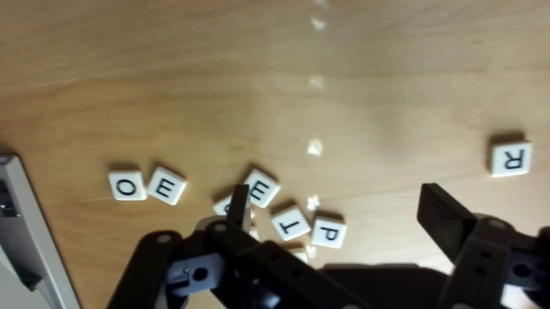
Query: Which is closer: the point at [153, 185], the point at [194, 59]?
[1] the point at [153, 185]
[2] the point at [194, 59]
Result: 2
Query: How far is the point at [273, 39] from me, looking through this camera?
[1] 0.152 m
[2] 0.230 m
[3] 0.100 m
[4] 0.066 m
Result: 1
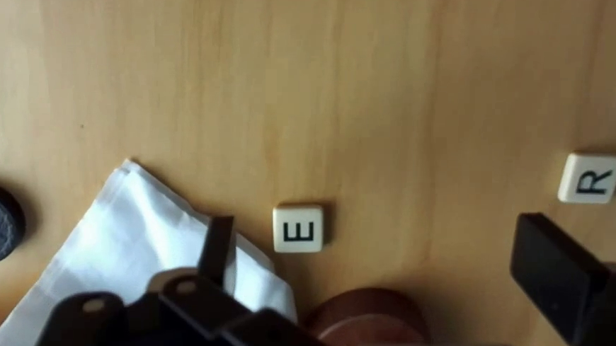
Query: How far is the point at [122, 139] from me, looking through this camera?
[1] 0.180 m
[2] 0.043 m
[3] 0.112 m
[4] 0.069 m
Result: 1
